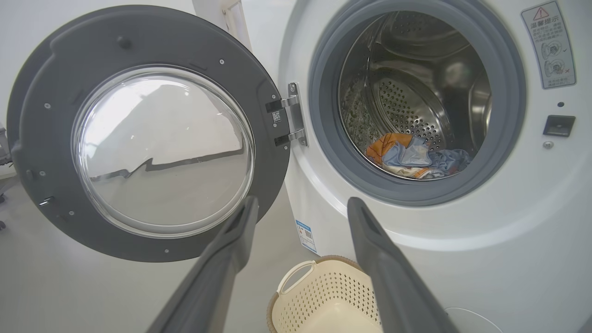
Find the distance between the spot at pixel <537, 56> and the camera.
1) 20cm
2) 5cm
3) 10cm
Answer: 1
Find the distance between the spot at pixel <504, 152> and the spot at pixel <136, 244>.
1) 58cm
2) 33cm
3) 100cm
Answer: 1
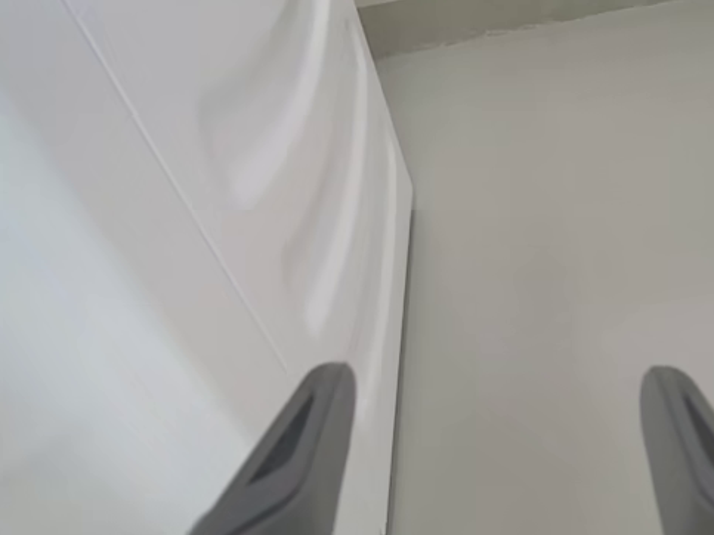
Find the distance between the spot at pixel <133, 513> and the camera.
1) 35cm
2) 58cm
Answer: 1
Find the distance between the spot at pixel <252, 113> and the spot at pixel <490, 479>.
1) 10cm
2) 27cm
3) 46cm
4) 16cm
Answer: 2
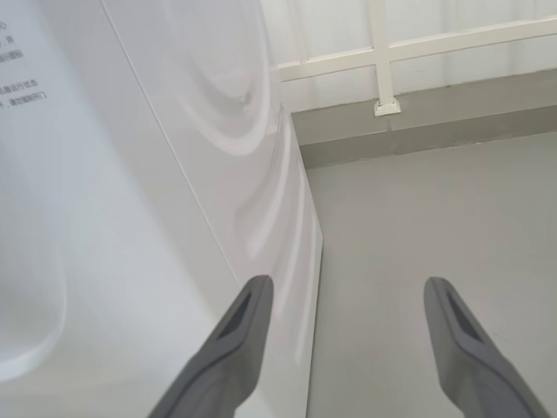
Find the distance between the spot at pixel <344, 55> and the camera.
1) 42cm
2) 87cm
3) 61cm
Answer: 2
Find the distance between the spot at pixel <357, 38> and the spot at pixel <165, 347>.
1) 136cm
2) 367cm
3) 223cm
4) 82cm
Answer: 4
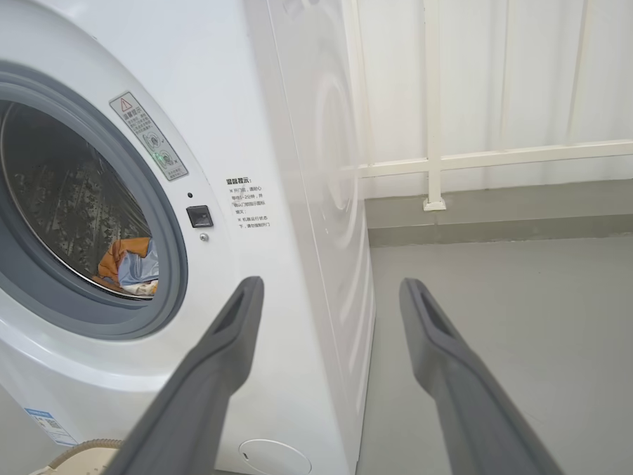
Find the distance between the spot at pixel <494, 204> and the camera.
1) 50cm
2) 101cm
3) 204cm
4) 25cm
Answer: 2
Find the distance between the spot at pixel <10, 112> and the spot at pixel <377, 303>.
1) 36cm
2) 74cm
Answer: 2
